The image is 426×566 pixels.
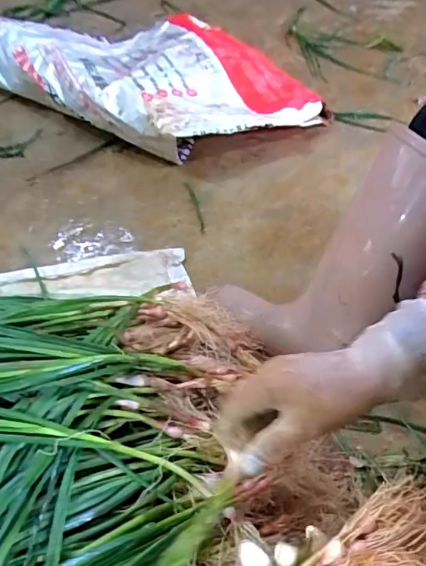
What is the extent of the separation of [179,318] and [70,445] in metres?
0.178

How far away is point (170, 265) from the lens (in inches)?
32.10

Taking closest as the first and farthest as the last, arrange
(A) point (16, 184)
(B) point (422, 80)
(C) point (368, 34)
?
(A) point (16, 184)
(B) point (422, 80)
(C) point (368, 34)

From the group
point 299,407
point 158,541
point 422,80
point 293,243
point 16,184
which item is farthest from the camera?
point 422,80

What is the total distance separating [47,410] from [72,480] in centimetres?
6.8

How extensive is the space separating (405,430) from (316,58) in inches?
44.30

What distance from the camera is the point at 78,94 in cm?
102.8

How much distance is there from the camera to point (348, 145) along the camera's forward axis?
1.081 meters

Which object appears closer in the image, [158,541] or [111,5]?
[158,541]

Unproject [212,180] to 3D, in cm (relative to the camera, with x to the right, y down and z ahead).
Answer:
(1.4, -18.1, 98.8)

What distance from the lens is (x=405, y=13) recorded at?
1.622 m

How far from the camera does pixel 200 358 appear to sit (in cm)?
51.9

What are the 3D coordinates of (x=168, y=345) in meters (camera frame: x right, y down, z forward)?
(-0.042, 0.071, 0.518)

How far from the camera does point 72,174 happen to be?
1.061 m

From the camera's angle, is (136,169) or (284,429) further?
(136,169)

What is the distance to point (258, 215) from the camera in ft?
2.971

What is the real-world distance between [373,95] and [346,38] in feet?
1.095

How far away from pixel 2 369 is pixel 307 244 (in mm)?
539

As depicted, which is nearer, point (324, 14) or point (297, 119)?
point (297, 119)

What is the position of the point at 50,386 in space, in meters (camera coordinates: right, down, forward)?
(-0.137, 0.097, 0.447)

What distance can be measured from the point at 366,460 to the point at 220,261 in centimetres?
42.3

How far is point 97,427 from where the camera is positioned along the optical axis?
459 mm

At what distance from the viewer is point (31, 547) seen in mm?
378
